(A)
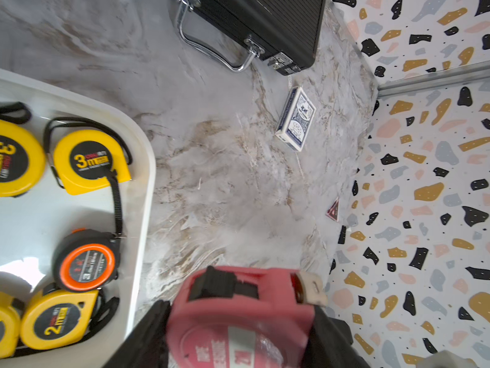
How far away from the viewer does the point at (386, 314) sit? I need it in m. ~0.547 m
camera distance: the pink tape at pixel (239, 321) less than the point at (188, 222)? yes
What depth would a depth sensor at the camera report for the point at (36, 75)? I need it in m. ~0.181 m
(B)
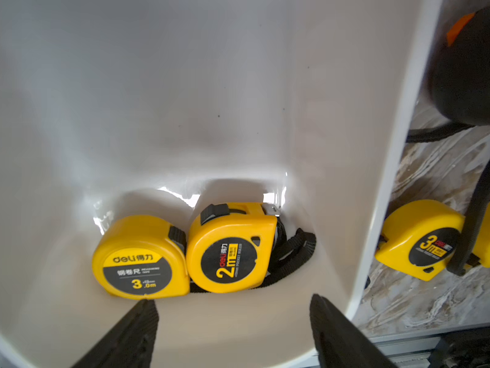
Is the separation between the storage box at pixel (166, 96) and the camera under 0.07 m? no
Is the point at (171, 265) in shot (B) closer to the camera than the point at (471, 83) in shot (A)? yes
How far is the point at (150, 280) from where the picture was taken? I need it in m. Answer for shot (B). ~0.125 m
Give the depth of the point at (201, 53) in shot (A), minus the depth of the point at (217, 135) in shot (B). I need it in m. 0.154 m
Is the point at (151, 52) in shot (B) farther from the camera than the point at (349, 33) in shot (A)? no
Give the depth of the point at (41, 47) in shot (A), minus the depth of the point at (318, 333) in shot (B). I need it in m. 0.095 m
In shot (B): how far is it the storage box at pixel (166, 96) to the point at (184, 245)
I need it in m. ~0.082 m
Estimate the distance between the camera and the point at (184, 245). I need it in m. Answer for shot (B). ~0.126 m
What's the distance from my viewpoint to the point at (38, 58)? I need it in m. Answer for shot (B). ~0.096 m
